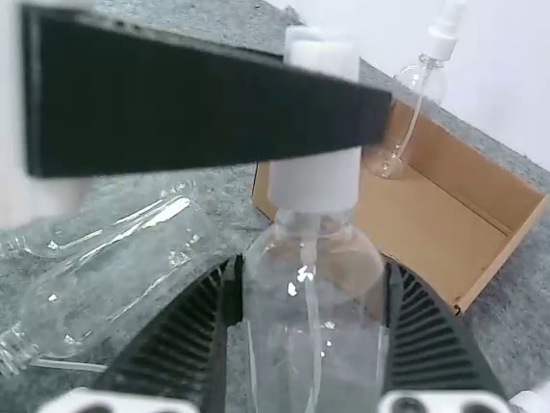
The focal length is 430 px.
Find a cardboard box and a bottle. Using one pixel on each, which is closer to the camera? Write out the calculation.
Cardboard box: at (454, 219), depth ≈ 36.1 cm
Bottle: at (312, 273), depth ≈ 11.5 cm
Compare the depths: 11.5 < 36.1
Closer: bottle
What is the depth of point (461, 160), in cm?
36.2
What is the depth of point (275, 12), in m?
0.604
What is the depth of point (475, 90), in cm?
47.9
